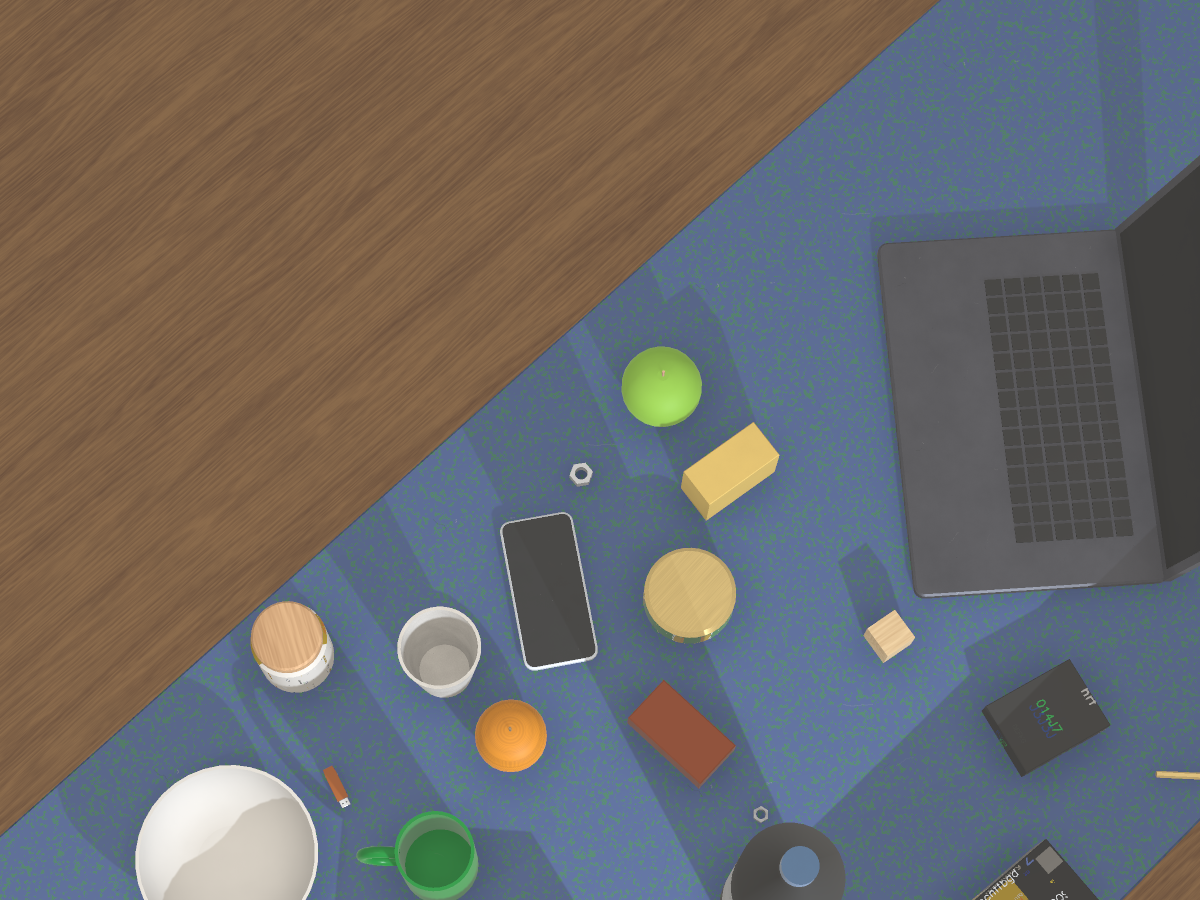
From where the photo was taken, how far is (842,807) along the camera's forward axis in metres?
2.214

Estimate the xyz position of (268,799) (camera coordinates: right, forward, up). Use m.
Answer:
(-0.300, 2.192, -0.316)

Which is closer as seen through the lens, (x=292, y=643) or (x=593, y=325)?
(x=292, y=643)

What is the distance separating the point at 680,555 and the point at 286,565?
929mm

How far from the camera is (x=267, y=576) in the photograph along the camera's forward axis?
9.972ft

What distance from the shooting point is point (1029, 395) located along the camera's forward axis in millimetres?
2315

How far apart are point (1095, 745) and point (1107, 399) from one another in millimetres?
332

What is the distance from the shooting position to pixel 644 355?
2272mm

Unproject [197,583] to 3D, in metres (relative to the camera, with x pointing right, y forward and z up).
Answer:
(-0.504, 3.036, -0.167)

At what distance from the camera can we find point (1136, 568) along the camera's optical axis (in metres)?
2.269

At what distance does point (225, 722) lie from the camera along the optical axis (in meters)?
2.228

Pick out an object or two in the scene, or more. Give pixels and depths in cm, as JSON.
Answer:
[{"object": "cup", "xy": [439, 650], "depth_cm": 224.6}, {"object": "box", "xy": [1045, 717], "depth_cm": 221.2}]

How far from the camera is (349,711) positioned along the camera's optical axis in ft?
7.324

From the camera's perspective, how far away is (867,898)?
86.26 inches

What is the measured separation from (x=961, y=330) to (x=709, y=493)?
1.009 feet

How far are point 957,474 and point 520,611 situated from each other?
43.3 cm

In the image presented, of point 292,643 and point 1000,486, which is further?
point 1000,486

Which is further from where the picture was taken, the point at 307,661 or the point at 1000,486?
the point at 1000,486
